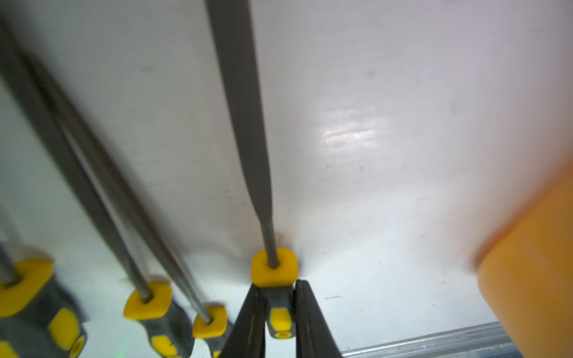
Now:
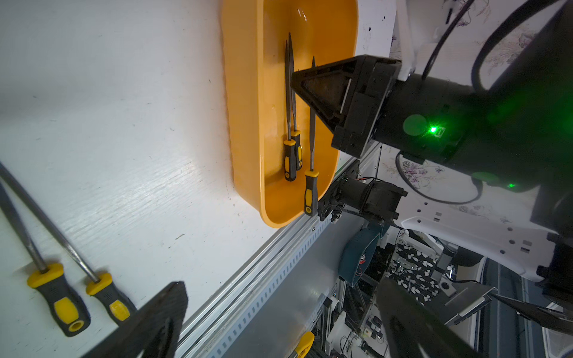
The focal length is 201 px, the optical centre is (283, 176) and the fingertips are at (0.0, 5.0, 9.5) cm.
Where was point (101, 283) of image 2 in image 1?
[211, 328]
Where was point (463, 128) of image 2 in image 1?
out of view
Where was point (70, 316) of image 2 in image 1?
[168, 352]
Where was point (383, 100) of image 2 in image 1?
out of view
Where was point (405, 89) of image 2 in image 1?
out of view
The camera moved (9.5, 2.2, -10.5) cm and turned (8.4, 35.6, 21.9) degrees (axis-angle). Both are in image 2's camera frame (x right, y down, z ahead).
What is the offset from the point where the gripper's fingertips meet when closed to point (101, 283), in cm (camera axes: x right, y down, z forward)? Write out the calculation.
Same point in image 1: (211, 328)
Lens distortion: small
Without the rotation = (211, 328) rotated by (-8.4, -35.6, -21.9) degrees = (106, 542)
Shift in y = 542 - 283 = 259 px
Pixels from centre = 542 - 176 = 366 px
Depth = (focal length * move down - pixels from centre * move ahead) / shift = (201 * 2.2 - 366 * (-10.5)) / 259 = (442.2 - (-3843)) / 259 = 4285.2 / 259 = 16.5 cm
Right of the camera ~ -15.0 cm
Down from the camera ~ 8.3 cm
Offset = (right, down, depth) - fingertips = (-15.0, 8.3, 16.5) - (0.0, 5.0, 9.5) = (-15.0, 3.3, 7.0) cm
Would the fingertips close on that exact spot? no
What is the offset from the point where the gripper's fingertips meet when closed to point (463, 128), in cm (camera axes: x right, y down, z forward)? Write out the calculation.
Same point in image 1: out of view, so can't triangulate
Depth by eye ~ 13.9 cm
Right of the camera ~ 12.5 cm
Down from the camera ~ -3.1 cm
Offset = (right, down, depth) - fingertips = (12.5, -3.1, 13.9) - (0.0, 5.0, 9.5) = (12.5, -8.1, 4.4) cm
Would the fingertips close on that exact spot? no
